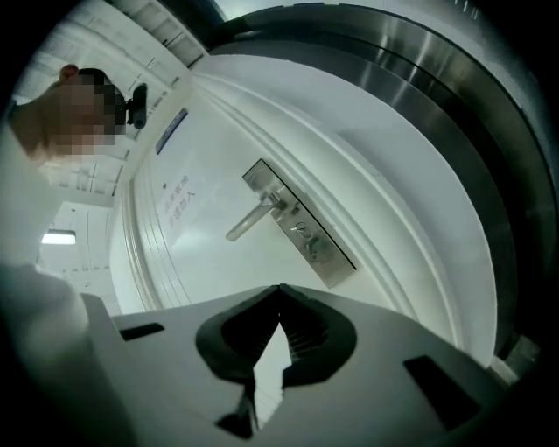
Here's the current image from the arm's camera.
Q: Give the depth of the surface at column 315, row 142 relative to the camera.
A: 0.221 metres.
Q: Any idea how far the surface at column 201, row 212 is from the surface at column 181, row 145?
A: 0.374 metres.
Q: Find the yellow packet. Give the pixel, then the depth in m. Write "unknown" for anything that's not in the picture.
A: unknown
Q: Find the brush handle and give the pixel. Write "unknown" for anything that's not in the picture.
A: unknown
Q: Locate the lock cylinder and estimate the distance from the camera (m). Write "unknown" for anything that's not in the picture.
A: column 301, row 231, 0.263 metres
